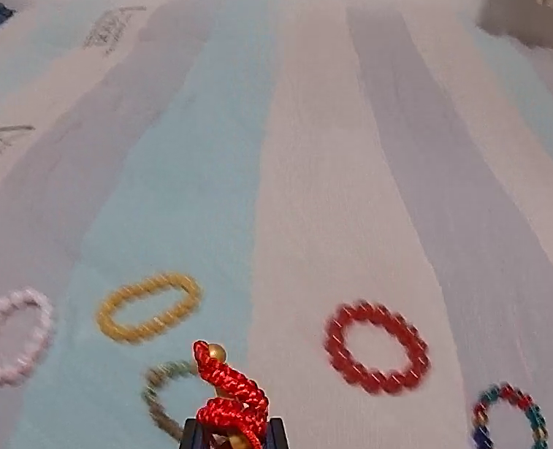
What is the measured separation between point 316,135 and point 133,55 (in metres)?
0.458

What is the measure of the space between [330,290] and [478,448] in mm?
158

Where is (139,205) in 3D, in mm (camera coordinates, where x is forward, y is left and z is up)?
(411, 128, 21)

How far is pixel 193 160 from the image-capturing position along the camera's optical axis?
0.484 meters

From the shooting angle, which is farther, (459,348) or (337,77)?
(337,77)

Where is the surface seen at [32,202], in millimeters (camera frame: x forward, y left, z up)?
(413, 245, 32)

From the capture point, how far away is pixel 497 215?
0.451 m

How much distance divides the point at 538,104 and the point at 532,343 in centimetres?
65.3

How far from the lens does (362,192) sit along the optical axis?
1.490 feet

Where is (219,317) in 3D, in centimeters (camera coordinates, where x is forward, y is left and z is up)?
(30.8, 4.0, -6.4)

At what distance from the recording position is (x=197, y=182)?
448 millimetres

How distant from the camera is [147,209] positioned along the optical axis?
16.05 inches

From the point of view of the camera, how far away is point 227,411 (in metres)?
0.106

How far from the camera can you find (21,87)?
0.701 m

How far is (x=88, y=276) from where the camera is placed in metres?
0.332

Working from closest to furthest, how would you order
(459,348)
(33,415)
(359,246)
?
(33,415) → (459,348) → (359,246)

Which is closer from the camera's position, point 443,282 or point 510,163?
point 443,282

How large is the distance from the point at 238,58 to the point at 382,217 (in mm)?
491

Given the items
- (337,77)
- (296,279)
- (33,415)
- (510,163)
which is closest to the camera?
(33,415)

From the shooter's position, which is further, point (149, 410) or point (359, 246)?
point (359, 246)

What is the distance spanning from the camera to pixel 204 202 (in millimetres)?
420

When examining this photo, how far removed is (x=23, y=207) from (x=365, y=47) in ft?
2.358

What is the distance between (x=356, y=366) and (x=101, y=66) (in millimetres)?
721
